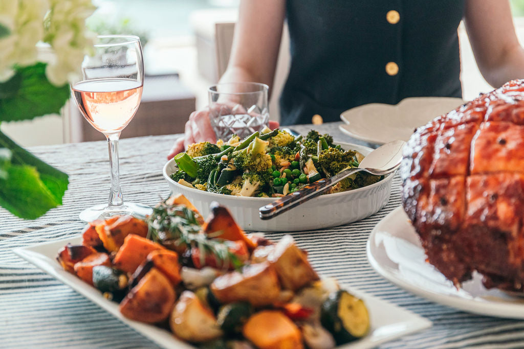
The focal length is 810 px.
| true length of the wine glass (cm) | 20.0 |
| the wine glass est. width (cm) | 6.4 |
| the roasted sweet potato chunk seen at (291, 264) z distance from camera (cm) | 63.4 |
